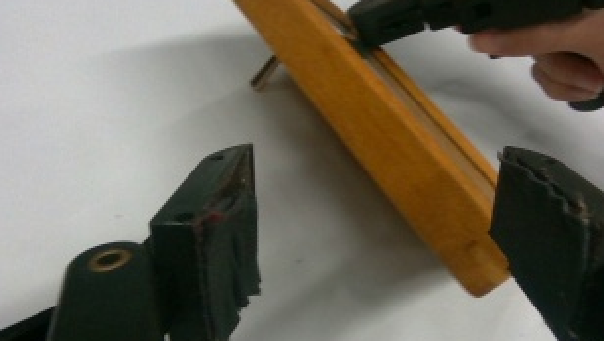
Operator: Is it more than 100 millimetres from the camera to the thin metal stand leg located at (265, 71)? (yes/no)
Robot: Yes.
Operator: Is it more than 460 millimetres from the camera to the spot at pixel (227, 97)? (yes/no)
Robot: No.
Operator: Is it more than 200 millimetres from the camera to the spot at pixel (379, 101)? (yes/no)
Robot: No.
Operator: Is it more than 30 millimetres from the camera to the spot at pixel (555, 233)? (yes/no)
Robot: Yes.
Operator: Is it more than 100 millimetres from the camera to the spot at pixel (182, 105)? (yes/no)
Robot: Yes.
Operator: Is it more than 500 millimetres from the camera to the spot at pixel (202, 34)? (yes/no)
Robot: No.
